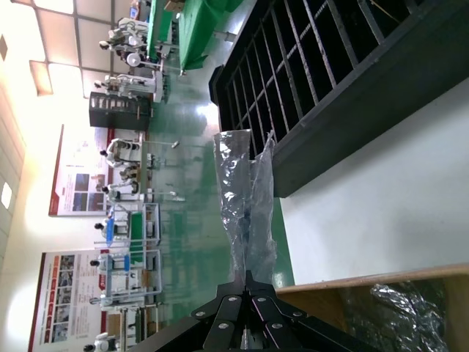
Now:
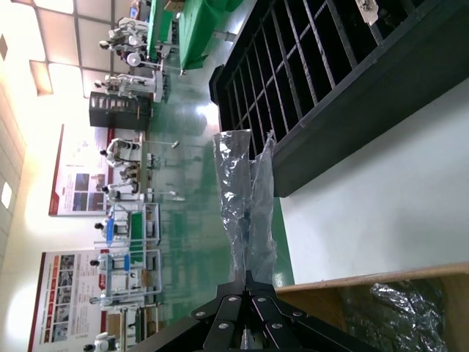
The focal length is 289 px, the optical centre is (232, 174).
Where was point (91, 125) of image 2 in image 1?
[91, 125]
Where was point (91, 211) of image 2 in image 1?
[92, 211]
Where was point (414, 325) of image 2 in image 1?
[415, 326]
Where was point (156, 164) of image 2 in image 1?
[156, 164]
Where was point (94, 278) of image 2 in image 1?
[94, 278]
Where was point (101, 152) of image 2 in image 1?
[101, 153]
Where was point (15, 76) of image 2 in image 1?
[15, 76]
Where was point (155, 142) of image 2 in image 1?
[155, 142]
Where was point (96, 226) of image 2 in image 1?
[96, 226]
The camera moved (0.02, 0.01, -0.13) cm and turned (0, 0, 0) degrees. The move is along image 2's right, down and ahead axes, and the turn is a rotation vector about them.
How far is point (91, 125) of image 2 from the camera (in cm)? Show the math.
Same point in image 1: (91, 125)
Lens distortion: small
Corrected for the turn = (91, 125) rotated by (0, 0, 0) degrees = (91, 125)
Parallax in x = 91 − 91 = 0 px, too small to triangulate
Depth ≈ 753.0 cm
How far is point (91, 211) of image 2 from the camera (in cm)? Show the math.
Same point in image 1: (92, 211)
Lens distortion: small
Corrected for the turn = (92, 211) rotated by (0, 0, 0) degrees = (92, 211)
Parallax in x = 92 − 91 = 1 px, too small to triangulate
Depth ≈ 698.4 cm
